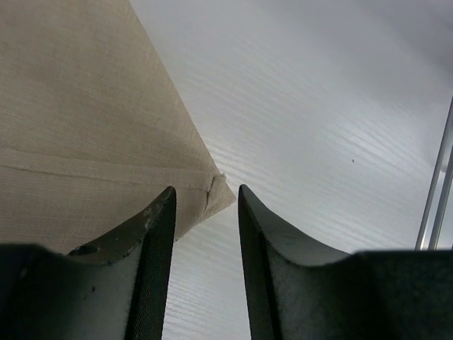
Centering the tool tip on the cloth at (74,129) calls for a sideways translation of 7.1 cm left.
The cloth is at a depth of 16.7 cm.
